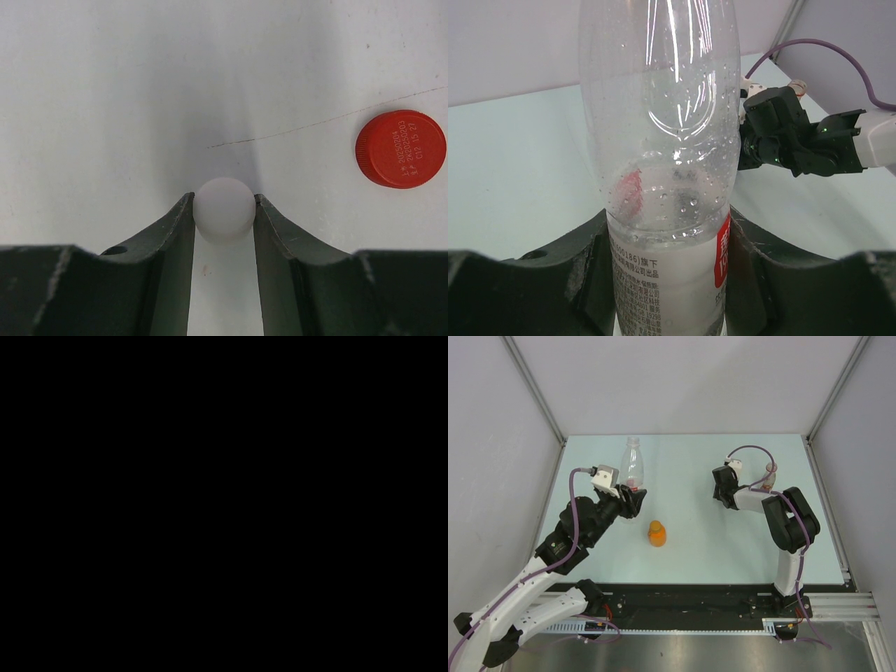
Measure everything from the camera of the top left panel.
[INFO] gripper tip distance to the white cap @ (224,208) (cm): 1.3
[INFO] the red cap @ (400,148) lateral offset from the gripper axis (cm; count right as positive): 8.7
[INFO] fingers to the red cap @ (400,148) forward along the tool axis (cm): 1.2
